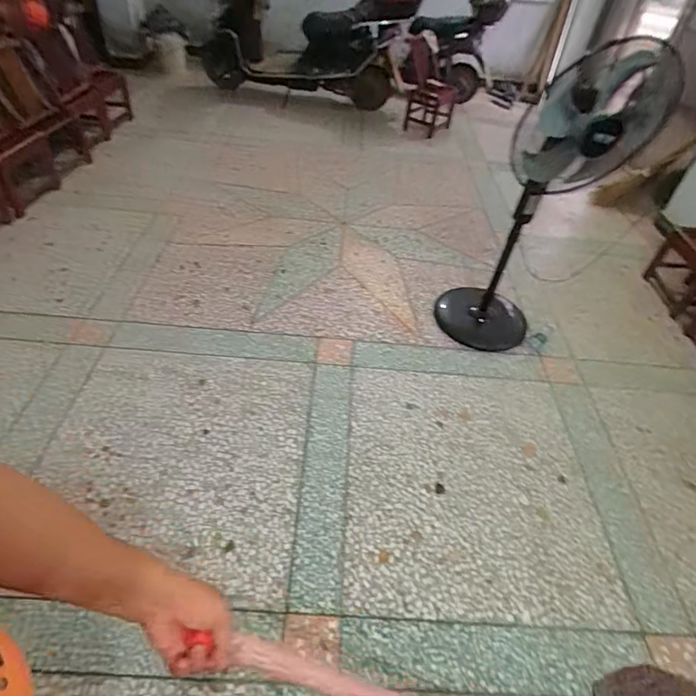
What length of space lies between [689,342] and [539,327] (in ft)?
2.94

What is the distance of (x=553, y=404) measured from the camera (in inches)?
72.75

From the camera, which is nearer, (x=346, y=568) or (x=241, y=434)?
(x=346, y=568)

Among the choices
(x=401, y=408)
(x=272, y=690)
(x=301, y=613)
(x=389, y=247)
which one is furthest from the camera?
(x=389, y=247)

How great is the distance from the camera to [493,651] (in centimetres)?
121.3

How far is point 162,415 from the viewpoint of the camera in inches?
63.20

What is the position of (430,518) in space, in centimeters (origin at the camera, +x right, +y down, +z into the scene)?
(25.7, 53.0, 144.2)

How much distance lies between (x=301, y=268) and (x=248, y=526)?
133.3cm

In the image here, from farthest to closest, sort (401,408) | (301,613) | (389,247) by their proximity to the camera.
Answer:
(389,247)
(401,408)
(301,613)

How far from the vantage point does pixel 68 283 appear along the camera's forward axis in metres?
2.05

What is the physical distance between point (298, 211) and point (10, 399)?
1765 millimetres

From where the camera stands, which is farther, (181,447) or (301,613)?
(181,447)

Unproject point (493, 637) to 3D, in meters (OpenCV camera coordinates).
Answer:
(0.383, 0.763, 1.234)

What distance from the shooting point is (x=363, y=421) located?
167.5 cm

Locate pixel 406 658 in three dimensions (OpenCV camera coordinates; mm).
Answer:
(147, 786, 1185)

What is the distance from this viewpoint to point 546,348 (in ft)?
6.71

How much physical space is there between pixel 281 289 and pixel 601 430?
1507 mm

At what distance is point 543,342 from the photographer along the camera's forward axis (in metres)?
2.06

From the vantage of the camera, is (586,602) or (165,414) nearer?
(586,602)

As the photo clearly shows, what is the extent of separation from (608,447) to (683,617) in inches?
21.88

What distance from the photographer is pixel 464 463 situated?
1587 mm

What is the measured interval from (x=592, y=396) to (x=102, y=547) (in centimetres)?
190.0

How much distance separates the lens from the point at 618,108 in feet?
4.89
